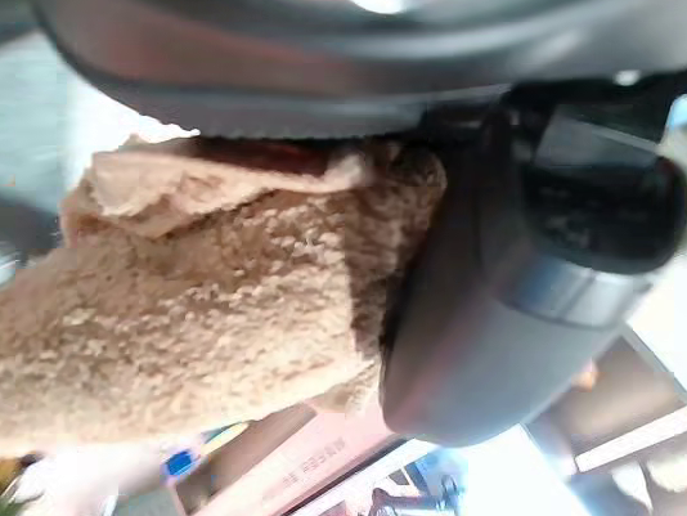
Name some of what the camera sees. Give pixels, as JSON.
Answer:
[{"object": "cloth", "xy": [191, 287]}]

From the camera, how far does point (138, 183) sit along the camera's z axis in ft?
0.25

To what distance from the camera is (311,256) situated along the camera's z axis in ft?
0.24

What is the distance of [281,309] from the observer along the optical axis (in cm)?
7.3

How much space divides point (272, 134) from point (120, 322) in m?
0.05

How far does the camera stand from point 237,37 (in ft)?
0.17

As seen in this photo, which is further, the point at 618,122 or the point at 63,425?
the point at 63,425

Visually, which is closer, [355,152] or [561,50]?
[561,50]

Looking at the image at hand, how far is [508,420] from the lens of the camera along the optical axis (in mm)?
82

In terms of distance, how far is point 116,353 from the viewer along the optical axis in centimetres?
7.8

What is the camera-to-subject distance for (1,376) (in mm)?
83

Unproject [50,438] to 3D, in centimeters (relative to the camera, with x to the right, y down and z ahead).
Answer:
(-6.3, 3.9, 8.7)

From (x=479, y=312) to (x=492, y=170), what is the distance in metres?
0.02

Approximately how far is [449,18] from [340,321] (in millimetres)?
53

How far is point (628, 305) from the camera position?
58 millimetres

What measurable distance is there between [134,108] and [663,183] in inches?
3.33

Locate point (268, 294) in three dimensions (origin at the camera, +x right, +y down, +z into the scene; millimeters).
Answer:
(-14, 7, 73)
